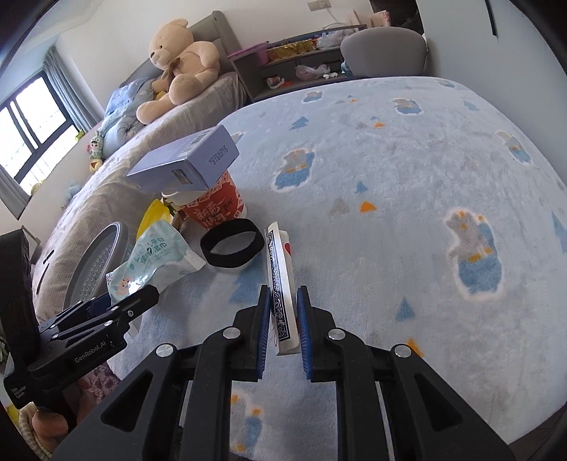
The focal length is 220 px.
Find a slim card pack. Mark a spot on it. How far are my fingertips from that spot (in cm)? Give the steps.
Where the fingertips would meet: pixel (285, 297), depth ≈ 12.9 cm
Slim card pack: pixel (280, 284), depth ≈ 12.0 cm
Ahead = object depth − fingertip depth = 12.0 − 12.9 = -0.9 cm
Right of the fingertips ≈ -0.3 cm
Down from the fingertips ≈ -1.1 cm
Straight-line distance = √(ahead² + right² + down²) = √((-0.9)² + (-0.3)² + (-1.1)²) = 1.5 cm
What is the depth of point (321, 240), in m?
0.19
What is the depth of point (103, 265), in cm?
40.9
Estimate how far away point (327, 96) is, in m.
0.41
